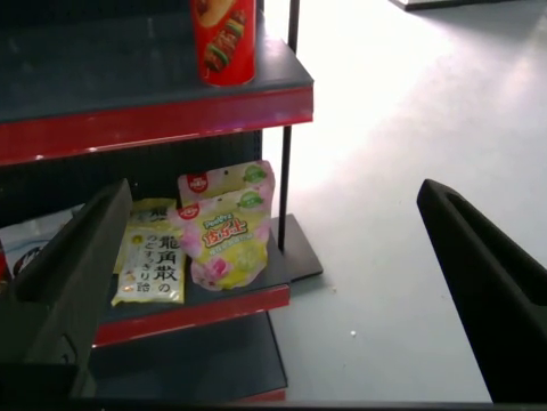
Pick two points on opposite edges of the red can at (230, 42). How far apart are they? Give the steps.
Physical size: about 6.3 cm
Endpoints: (195, 42), (254, 42)
Apparent size = 254 - 195 = 59 px
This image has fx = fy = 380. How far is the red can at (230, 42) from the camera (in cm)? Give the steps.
Depth = focal length * physical size / apparent size = 380 * 6.3 / 59 = 40.6 cm
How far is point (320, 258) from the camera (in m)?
1.391
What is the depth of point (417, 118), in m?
2.018
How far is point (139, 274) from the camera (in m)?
0.715
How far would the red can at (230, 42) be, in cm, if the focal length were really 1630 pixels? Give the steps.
Depth = focal length * physical size / apparent size = 1630 * 6.3 / 59 = 174.1 cm
